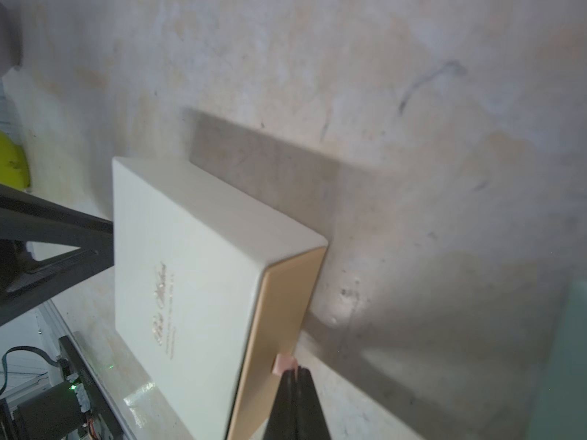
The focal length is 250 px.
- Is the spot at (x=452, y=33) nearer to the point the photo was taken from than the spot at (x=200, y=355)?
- yes
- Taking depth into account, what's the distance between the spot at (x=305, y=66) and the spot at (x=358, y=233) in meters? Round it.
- approx. 0.06 metres
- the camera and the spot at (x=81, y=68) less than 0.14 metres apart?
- no
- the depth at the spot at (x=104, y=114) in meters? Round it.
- approx. 0.19 metres
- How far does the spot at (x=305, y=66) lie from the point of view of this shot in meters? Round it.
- approx. 0.09 metres
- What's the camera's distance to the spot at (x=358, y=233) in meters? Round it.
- approx. 0.08 metres
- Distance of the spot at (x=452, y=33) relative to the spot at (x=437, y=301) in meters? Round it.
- approx. 0.07 metres
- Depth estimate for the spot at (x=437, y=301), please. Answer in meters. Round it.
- approx. 0.07 metres
